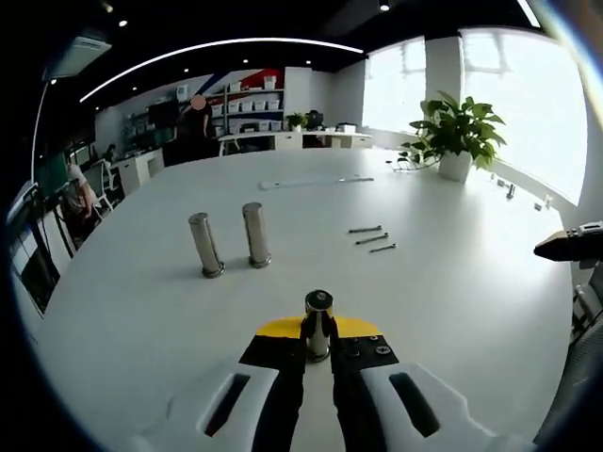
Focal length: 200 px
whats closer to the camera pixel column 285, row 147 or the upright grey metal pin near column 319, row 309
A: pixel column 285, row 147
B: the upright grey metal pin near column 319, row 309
B
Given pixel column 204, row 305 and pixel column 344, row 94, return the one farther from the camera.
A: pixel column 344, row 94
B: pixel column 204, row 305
A
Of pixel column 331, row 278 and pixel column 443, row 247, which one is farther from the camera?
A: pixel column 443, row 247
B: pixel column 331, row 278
A
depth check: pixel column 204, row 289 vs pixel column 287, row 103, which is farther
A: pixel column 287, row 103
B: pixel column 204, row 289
A
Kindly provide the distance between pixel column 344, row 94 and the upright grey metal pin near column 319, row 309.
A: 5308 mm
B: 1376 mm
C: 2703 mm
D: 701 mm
A
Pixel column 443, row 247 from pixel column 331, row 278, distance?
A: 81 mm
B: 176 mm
B
